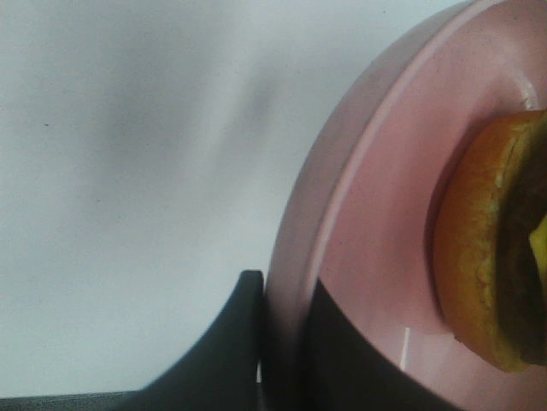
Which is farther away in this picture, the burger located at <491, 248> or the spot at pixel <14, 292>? The spot at pixel <14, 292>
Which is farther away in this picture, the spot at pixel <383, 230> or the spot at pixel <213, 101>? The spot at pixel <213, 101>
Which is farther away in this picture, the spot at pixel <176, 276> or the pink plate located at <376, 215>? The spot at pixel <176, 276>
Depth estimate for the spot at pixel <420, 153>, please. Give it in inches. 5.7in
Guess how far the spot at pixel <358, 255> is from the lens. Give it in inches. 5.4in
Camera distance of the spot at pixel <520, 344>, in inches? 5.5in
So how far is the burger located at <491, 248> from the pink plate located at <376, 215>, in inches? 1.5in
